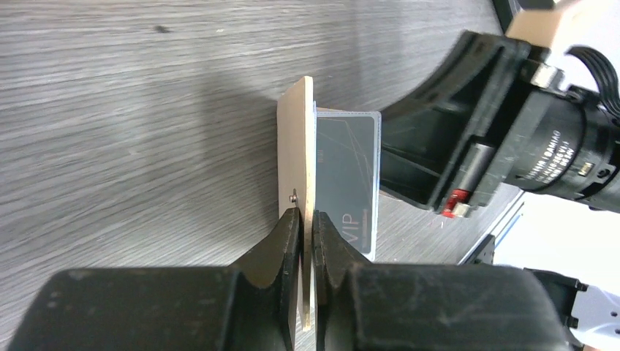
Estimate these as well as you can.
Lining my fingers up with the grey credit card takes a sideways move of two centimetres to the right.
In the gripper's forward direction, the gap from the tips to the grey credit card measures five centimetres.
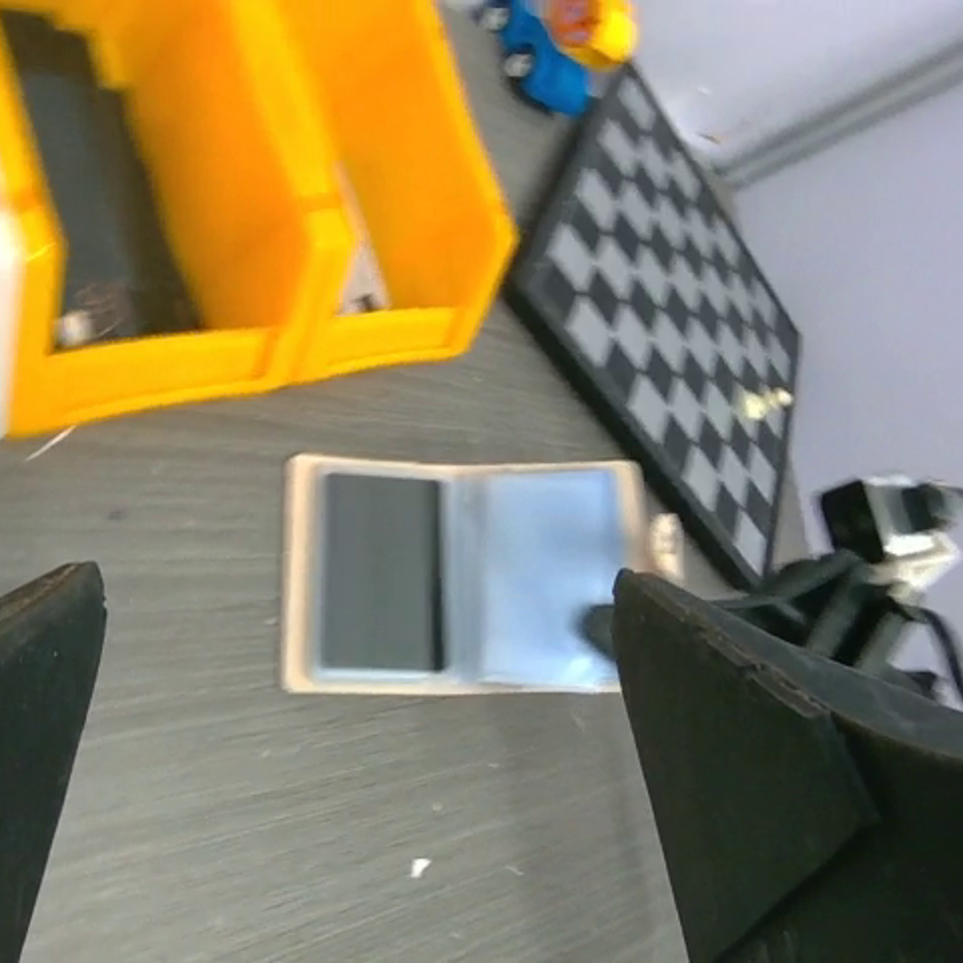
Lining my fingers up with the yellow bin at (197, 59) takes a sideways move of six centimetres to the left.
In the gripper's forward direction, the gap from the tips to the yellow bin at (197, 59) measures twenty-six centimetres.
